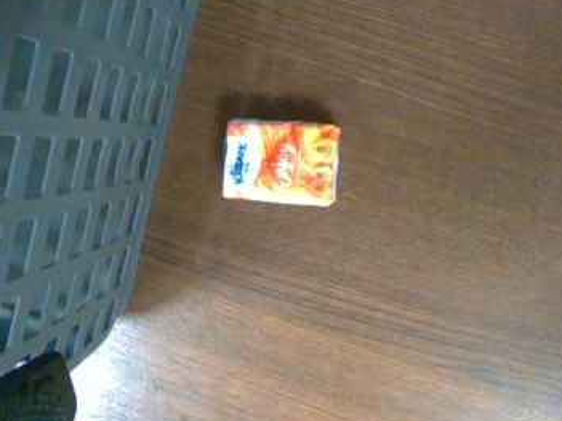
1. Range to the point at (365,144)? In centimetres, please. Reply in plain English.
The range from the camera to the point at (365,144) is 35.6 centimetres.
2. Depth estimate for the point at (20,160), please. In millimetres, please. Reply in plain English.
The depth of the point at (20,160) is 213 millimetres.
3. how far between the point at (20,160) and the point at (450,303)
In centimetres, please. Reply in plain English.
The point at (450,303) lies at a distance from the point at (20,160) of about 27.3 centimetres.
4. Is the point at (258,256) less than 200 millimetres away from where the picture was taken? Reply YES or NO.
NO
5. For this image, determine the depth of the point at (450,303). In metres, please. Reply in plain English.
In camera coordinates, the point at (450,303) has a depth of 0.352 metres.
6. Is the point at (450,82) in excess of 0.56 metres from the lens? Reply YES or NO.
NO
